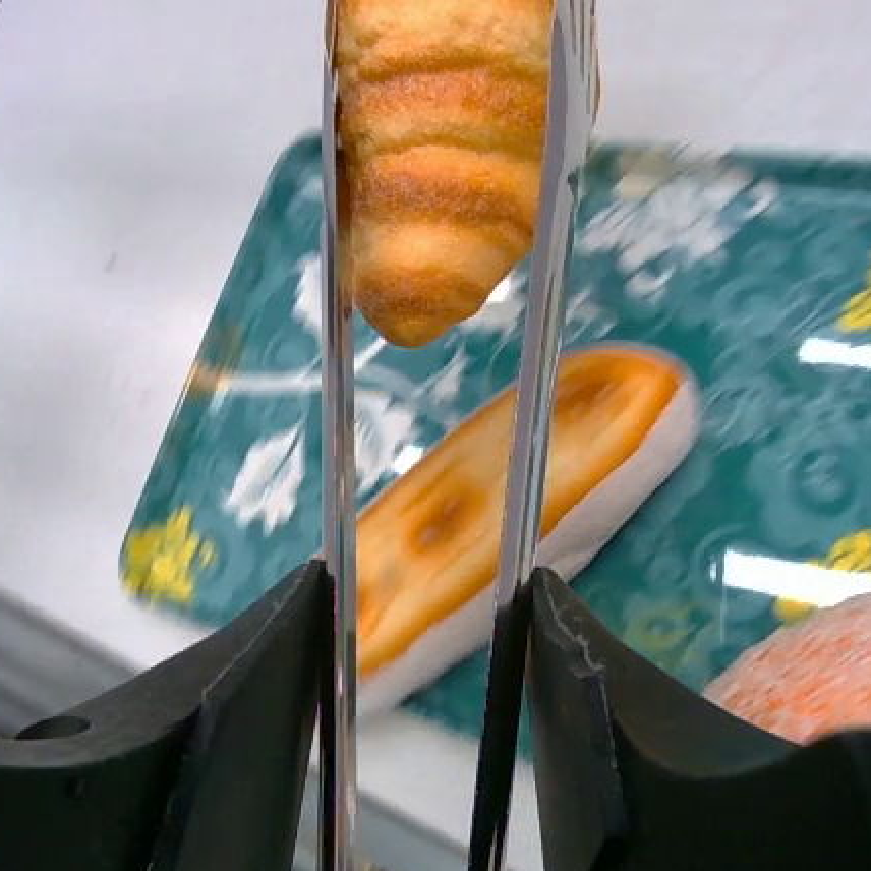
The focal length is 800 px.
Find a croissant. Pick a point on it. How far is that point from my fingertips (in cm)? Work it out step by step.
Where the fingertips would meet: pixel (426, 589), depth ≈ 14.9 cm
Croissant: pixel (444, 80), depth ≈ 14.7 cm
Ahead = object depth − fingertip depth = 14.7 − 14.9 = -0.2 cm
Right of the fingertips ≈ 0.3 cm
Down from the fingertips ≈ -9.4 cm
Total distance = √(ahead² + right² + down²) = √((-0.2)² + 0.3² + (-9.4)²) = 9.4 cm
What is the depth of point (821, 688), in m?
0.235
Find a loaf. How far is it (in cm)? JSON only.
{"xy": [625, 422], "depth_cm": 28.9}
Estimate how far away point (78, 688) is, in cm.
42.6
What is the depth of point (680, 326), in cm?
33.7
